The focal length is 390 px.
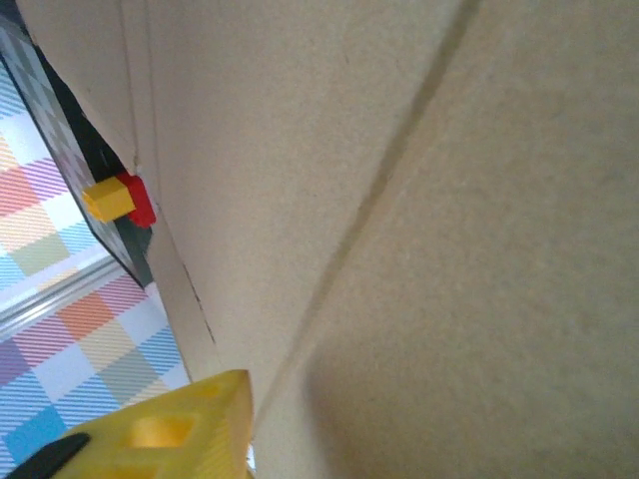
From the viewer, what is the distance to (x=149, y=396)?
0.79 metres

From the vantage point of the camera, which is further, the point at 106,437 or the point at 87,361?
the point at 87,361

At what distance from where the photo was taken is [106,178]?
454 millimetres

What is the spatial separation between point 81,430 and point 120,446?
0.034 ft

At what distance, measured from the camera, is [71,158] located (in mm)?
474

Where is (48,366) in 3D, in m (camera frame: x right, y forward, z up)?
(-0.539, 0.786, -0.255)

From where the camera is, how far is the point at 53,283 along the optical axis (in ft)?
2.79

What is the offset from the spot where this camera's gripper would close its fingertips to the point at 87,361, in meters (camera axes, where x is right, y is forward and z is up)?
(-0.472, 0.712, -0.215)

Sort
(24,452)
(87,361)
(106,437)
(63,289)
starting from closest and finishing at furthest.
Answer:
(106,437)
(24,452)
(87,361)
(63,289)

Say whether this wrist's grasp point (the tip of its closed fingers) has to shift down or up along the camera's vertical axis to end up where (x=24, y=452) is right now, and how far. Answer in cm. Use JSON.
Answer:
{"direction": "down", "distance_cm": 34.5}

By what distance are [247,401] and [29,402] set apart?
892mm

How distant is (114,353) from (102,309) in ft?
0.36

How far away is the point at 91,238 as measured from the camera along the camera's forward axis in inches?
32.92

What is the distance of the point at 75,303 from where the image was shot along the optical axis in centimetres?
86.9

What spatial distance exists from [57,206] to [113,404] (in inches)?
15.70

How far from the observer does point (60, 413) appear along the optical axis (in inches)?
29.23

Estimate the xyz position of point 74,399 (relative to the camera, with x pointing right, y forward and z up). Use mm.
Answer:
(-471, 760, -311)

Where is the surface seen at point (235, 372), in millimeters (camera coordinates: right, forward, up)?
(-18, 86, -29)

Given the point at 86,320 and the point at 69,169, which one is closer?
the point at 69,169

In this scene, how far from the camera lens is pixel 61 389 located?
2.514 feet

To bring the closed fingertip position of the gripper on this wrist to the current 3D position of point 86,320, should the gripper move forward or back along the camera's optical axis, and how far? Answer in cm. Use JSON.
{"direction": "forward", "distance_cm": 75.8}

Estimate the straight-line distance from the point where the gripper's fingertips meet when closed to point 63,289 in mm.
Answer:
953

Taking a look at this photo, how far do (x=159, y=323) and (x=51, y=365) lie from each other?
0.22m

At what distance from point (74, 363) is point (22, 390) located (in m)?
0.09

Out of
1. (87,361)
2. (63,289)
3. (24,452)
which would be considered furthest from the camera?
(63,289)

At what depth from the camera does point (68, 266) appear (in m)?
0.85
